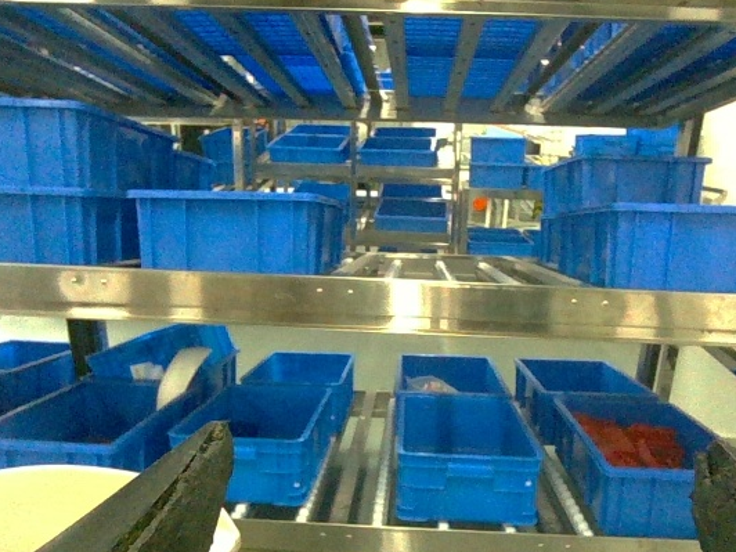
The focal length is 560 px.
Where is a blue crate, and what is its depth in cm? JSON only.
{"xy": [487, 484], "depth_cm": 118.3}
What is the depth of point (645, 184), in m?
1.28
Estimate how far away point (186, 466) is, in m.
0.08
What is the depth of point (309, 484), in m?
1.27
